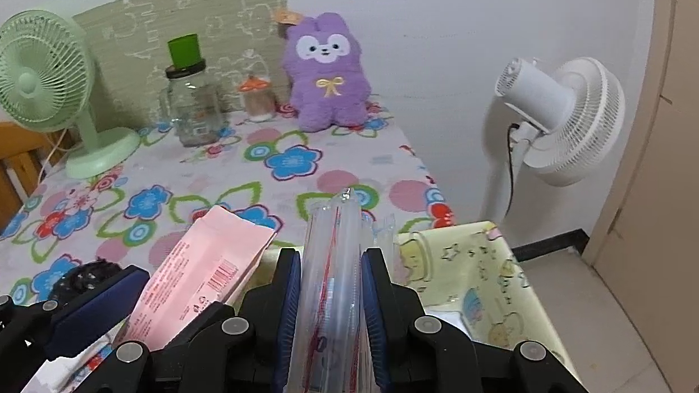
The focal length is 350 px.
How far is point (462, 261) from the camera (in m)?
0.234
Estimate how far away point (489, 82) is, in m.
0.726
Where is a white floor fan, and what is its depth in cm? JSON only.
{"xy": [573, 108], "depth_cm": 54.6}
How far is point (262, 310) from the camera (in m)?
0.087
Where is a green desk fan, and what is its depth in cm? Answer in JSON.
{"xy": [43, 80], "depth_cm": 37.9}
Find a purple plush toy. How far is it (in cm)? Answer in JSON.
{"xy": [330, 87], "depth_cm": 55.1}
